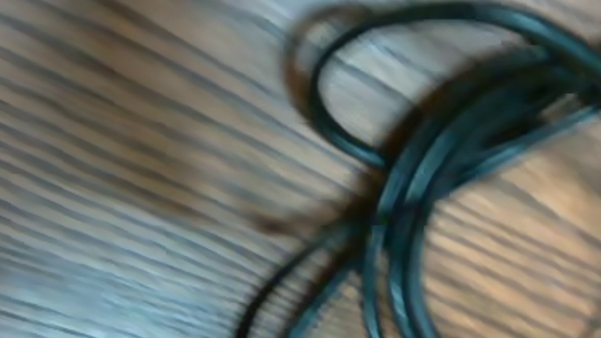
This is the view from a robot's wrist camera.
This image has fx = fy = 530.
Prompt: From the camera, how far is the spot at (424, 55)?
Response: 12.3 centimeters.

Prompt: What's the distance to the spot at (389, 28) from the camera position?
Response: 11.9 centimeters.

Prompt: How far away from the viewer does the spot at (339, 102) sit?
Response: 12.2 centimeters.

